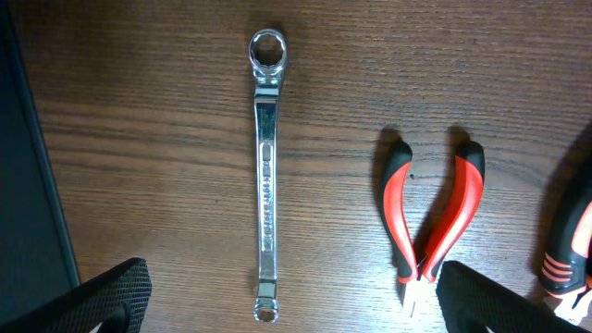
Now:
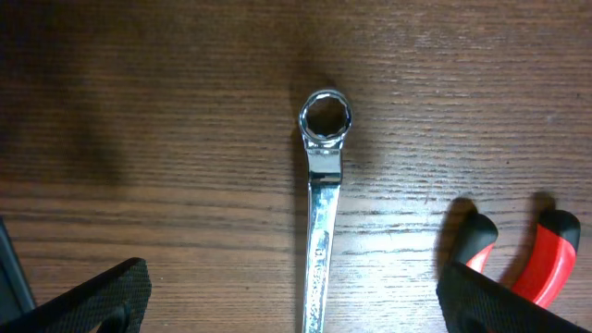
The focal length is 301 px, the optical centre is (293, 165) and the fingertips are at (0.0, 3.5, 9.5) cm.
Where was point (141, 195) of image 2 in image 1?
[138, 116]
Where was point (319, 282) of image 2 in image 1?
[269, 196]
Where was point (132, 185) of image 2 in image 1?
[132, 107]
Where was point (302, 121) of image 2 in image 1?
[251, 54]
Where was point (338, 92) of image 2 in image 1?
[276, 32]
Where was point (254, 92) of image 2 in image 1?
[219, 34]
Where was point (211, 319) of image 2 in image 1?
[189, 228]
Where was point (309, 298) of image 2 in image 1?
[262, 210]
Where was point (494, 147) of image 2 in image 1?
[410, 84]
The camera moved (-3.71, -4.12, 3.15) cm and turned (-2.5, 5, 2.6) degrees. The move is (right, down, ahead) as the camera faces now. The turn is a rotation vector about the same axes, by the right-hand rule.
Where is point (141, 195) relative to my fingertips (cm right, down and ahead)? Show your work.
In image 1: (138, 116)
Lens distortion: small
With the camera's turn undone = (138, 116) rotated by (2.5, -5, -2.6) degrees = (99, 108)
Disparity in y = 108 - 195 = -87 px
Pixels from centre = 108 - 165 = -57 px
Depth = (focal length × move down - pixels from centre × move ahead) / disparity = (301 × (-4.12) - (-57) × 3.15) / (-87) = (-1240.12 - (-179.55)) / (-87) = -1060.57 / (-87) = 12.2 cm
Right of the camera = (x - centre x) × depth / focal length = (141 - 293) × 12.2 / 301 = -6.2 cm
Down from the camera = (y - centre y) × depth / focal length = (195 - 165) × 12.2 / 301 = 1.2 cm
Offset = (right, down, depth) - fingertips = (-6.2, 1.2, 12.2) - (0.0, 3.5, 9.5) = (-6.2, -2.3, 2.7) cm
If I closed now, would that point be between the fingertips? no
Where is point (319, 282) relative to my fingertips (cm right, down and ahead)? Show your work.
In image 1: (269, 196)
Lens distortion: small
With the camera's turn undone = (269, 196) rotated by (2.5, -5, -2.6) degrees = (244, 185)
Disparity in y = 185 - 282 = -97 px
Pixels from centre = 185 - 165 = 20 px
Depth = (focal length × move down - pixels from centre × move ahead) / disparity = (301 × (-4.12) - 20 × 3.15) / (-97) = (-1240.12 - 63) / (-97) = -1303.12 / (-97) = 13.4 cm
Right of the camera = (x - centre x) × depth / focal length = (319 - 293) × 13.4 / 301 = 1.2 cm
Down from the camera = (y - centre y) × depth / focal length = (282 - 165) × 13.4 / 301 = 5.2 cm
Offset = (right, down, depth) - fingertips = (1.2, 5.2, 13.4) - (0.0, 3.5, 9.5) = (1.2, 1.7, 3.9) cm
If I closed now, would that point be between the fingertips? no
